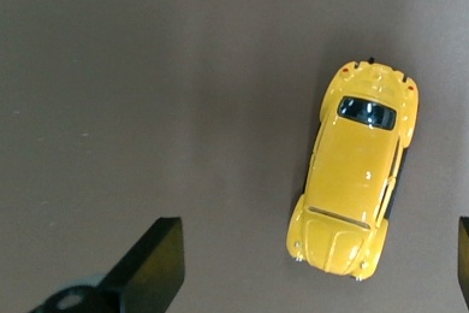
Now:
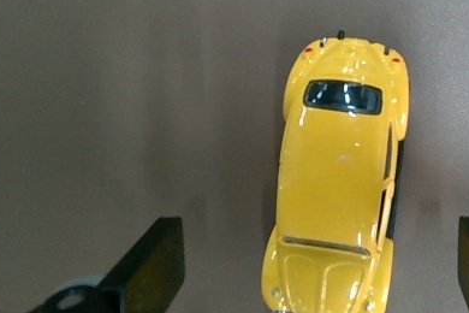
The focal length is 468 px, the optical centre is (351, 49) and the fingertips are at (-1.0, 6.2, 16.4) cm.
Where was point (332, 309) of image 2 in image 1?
[336, 263]
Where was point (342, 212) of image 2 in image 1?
[353, 196]
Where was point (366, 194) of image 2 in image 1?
[373, 186]
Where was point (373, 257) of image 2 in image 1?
[372, 230]
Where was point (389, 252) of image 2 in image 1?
[384, 228]
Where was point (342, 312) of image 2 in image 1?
[343, 266]
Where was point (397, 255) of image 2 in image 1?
[390, 232]
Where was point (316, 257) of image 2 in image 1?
[331, 224]
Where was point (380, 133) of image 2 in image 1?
[390, 143]
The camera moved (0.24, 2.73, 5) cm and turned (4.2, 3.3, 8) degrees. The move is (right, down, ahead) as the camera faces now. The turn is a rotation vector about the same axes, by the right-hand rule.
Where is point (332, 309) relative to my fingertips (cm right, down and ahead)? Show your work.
Match in image 1: (336, 263)
Lens distortion: small
Corrected for the turn = (336, 263) rotated by (-4.2, -3.3, -8) degrees = (342, 308)
Parallax in x = 342 − 332 = 10 px
Pixels from centre = 342 − 351 = -9 px
Depth = (focal length × move right − pixels from centre × move ahead) / parallax = (468 × 0.24 − (-9) × 5) / 10 = (112.32 − (-45)) / 10 = 157.32 / 10 = 15.7 cm
Right of the camera = (x − centre x) × depth / focal length = (332 − 351) × 15.7 / 468 = -0.6 cm
Down from the camera = (y − centre y) × depth / focal length = (309 − 49) × 15.7 / 468 = 8.7 cm
Offset = (right, down, depth) − fingertips = (-0.6, 8.7, 15.7) − (-1.0, 6.2, 16.4) = (0.4, 2.5, -0.7) cm
Would closing now pinch that exact spot? no
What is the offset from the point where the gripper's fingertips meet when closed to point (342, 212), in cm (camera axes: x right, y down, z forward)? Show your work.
Match in image 1: (353, 196)
Lens distortion: small
Corrected for the turn = (353, 196) rotated by (-4.2, -3.3, -8) degrees = (349, 235)
Parallax in y = 235 − 212 = 23 px
Pixels from centre = 235 − 49 = 186 px
Depth = (focal length × move down − pixels from centre × move ahead) / parallax = (468 × 2.73 − 186 × 5) / 23 = (1277.64 − 930) / 23 = 347.64 / 23 = 15.1 cm
Right of the camera = (x − centre x) × depth / focal length = (342 − 351) × 15.1 / 468 = -0.3 cm
Down from the camera = (y − centre y) × depth / focal length = (212 − 49) × 15.1 / 468 = 5.3 cm
Offset = (right, down, depth) − fingertips = (-0.3, 5.3, 15.1) − (-1.0, 6.2, 16.4) = (0.7, -0.9, -1.3) cm
Would closing now pinch that exact spot? maybe
